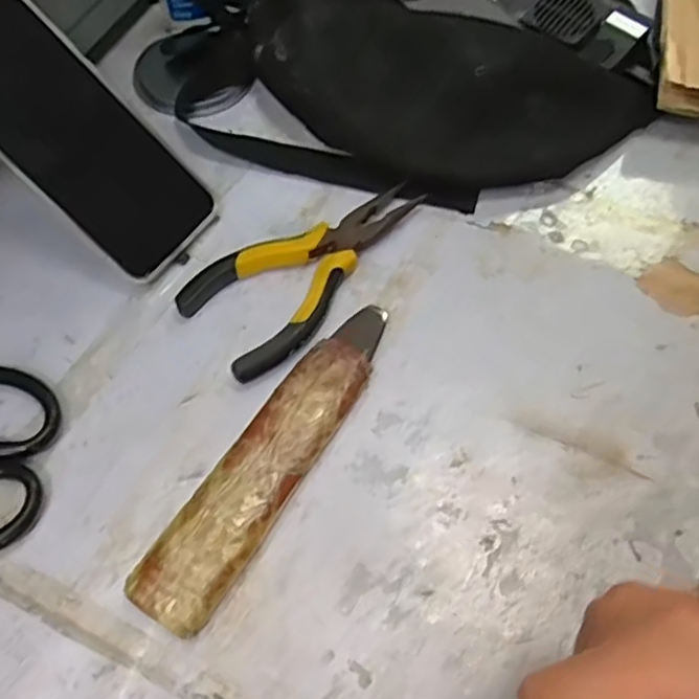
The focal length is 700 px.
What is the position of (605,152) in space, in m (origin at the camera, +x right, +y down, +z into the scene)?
(0.168, -0.130, 0.463)

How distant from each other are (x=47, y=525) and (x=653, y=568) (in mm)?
294

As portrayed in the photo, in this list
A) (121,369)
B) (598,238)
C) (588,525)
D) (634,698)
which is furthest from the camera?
(598,238)

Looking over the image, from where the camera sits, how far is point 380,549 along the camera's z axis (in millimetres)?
341

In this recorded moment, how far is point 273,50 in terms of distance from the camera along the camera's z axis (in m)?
0.45

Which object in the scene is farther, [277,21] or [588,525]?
[277,21]

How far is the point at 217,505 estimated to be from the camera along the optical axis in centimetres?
33.2

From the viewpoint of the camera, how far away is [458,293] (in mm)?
408

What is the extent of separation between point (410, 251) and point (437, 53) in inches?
4.88

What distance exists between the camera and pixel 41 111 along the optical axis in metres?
0.39

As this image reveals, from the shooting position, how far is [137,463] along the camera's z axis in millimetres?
361

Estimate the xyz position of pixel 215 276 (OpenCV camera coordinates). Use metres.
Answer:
(-0.076, -0.041, 0.399)

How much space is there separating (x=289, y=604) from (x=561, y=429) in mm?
164

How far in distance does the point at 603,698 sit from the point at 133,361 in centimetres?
28.2

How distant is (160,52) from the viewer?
1.585ft

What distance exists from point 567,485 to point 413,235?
6.75 inches

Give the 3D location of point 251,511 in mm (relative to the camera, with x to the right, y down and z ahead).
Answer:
(-46, 76, 333)

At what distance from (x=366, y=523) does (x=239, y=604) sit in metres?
0.07

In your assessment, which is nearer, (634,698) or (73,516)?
(634,698)

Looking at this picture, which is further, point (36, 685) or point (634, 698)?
point (36, 685)

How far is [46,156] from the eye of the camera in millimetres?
383

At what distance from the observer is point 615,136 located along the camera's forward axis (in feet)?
1.52

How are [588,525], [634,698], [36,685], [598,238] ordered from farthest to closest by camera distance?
[598,238], [588,525], [36,685], [634,698]
